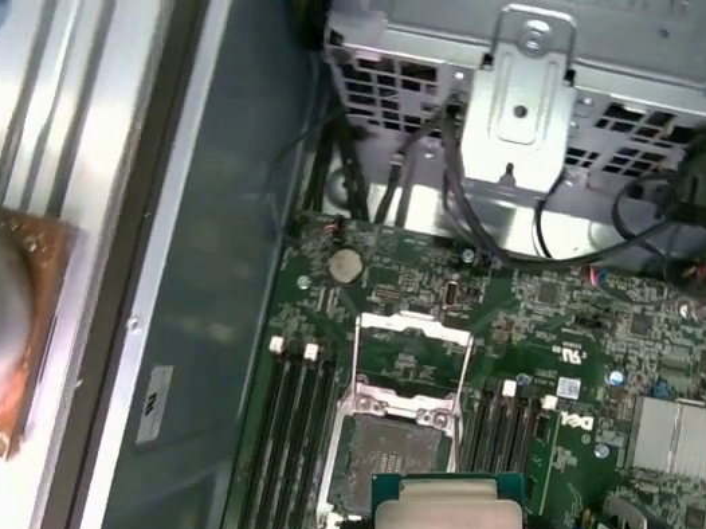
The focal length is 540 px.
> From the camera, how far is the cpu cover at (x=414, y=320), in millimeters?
roughly 318 mm
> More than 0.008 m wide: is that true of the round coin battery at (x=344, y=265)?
yep
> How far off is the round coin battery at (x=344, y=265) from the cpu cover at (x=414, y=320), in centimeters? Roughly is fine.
roughly 5 cm
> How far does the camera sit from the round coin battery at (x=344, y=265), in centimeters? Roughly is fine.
roughly 32 cm
